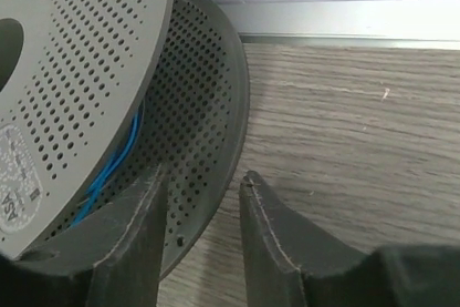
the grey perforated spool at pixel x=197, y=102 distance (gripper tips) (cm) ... 5
